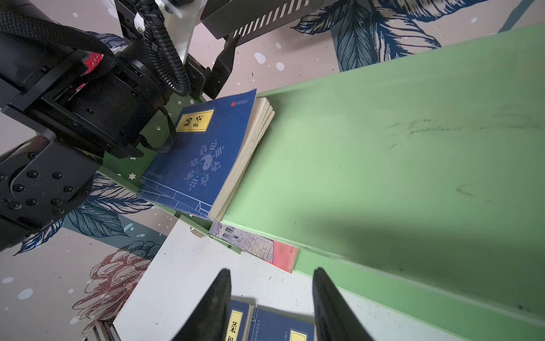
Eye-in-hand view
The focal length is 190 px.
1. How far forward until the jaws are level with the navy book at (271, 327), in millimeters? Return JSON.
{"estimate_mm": 127}
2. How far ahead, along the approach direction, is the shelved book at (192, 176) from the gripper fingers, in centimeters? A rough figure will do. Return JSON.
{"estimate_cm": 13}
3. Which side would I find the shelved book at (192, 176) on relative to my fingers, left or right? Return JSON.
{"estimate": "left"}
